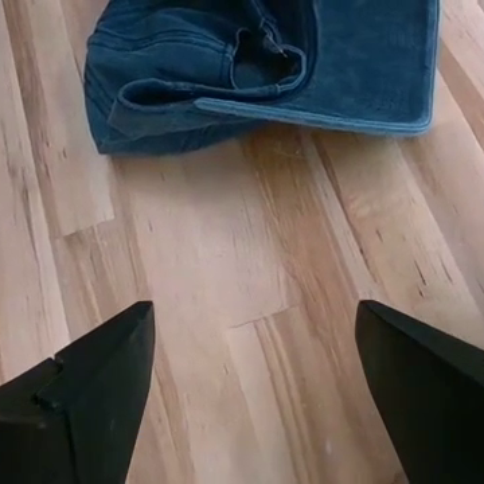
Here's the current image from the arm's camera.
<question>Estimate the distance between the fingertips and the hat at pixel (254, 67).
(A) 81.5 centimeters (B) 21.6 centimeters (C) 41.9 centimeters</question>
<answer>B</answer>
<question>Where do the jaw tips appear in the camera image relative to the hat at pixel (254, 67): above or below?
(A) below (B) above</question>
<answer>A</answer>
